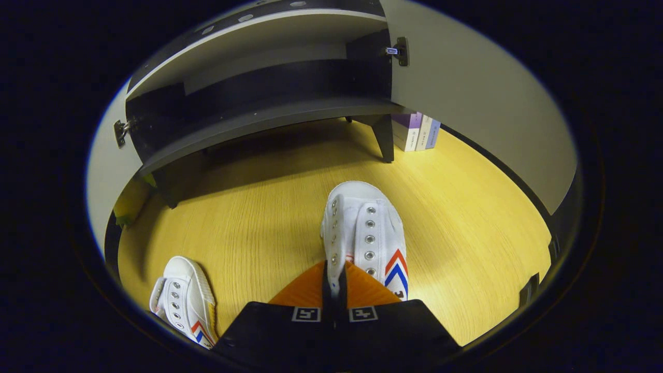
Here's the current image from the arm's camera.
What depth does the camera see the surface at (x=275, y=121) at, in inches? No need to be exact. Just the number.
7
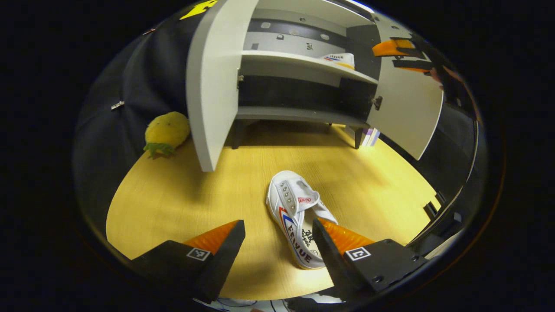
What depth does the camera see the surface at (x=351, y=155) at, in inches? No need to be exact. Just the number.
18
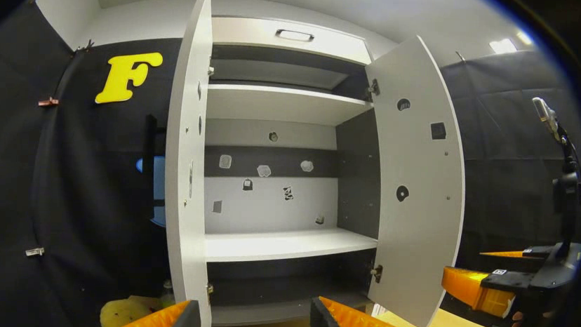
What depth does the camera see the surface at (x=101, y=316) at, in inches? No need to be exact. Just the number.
10
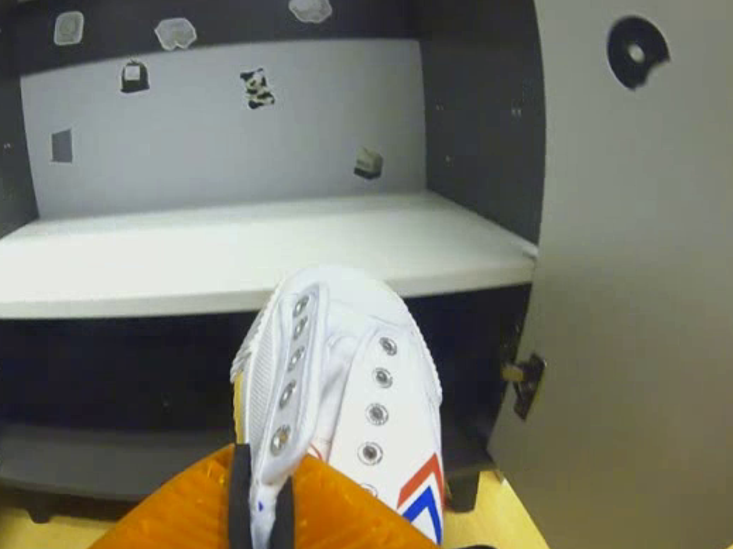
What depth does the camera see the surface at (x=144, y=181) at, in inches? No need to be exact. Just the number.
18
